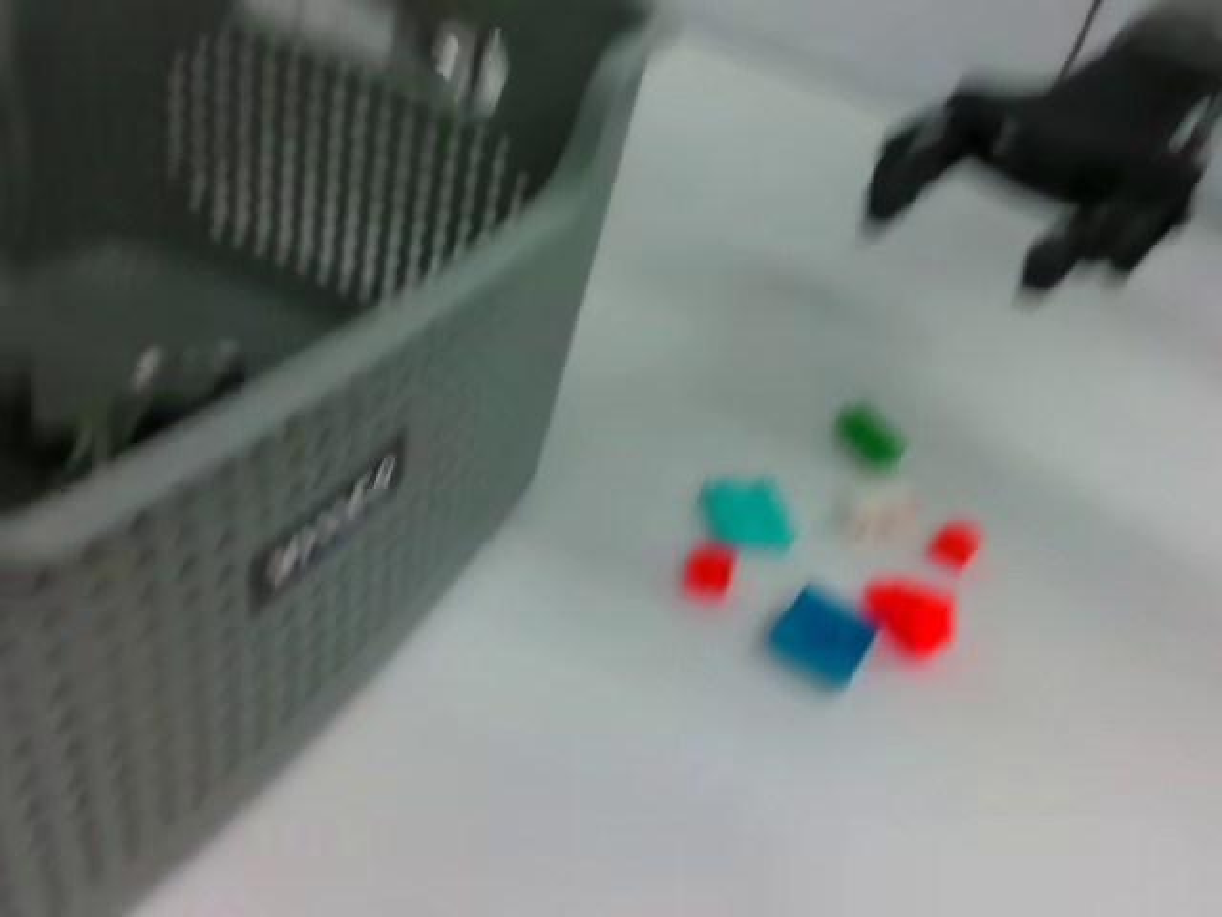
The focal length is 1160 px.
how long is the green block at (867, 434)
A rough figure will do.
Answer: 3 cm
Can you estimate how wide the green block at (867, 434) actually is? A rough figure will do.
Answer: 2 cm
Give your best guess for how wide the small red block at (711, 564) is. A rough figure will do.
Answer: 2 cm
